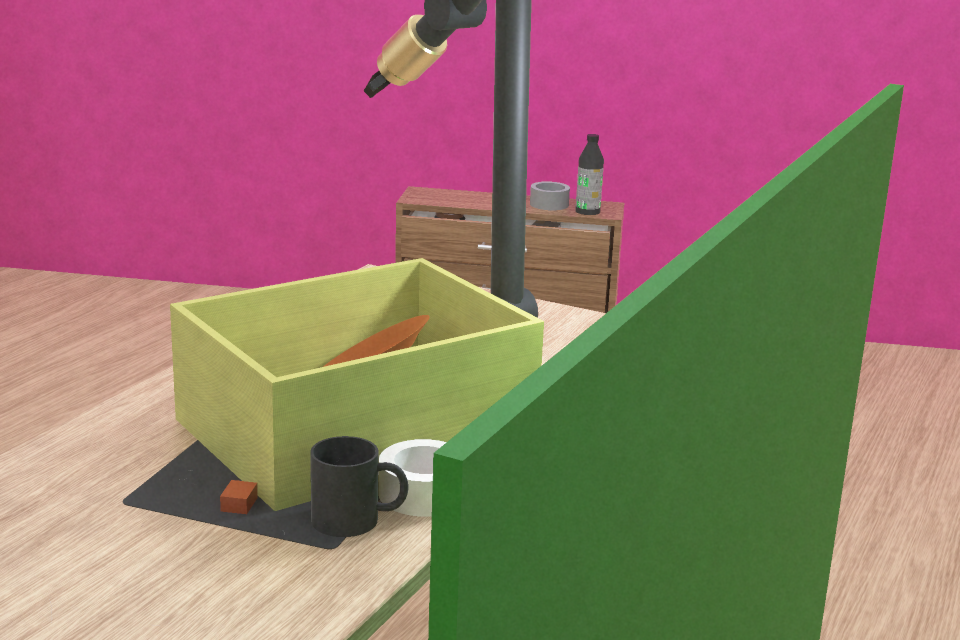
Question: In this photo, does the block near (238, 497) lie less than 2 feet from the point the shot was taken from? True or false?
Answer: false

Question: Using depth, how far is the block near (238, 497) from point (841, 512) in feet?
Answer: about 6.9 feet

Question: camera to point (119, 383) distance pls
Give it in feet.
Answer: about 12.7 feet

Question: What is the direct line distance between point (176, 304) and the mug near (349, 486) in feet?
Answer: about 1.3 feet

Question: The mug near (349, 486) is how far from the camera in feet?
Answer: about 5.1 feet

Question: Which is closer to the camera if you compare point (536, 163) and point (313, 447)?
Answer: point (313, 447)

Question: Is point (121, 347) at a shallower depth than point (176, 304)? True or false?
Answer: false

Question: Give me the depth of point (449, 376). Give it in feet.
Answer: about 5.6 feet

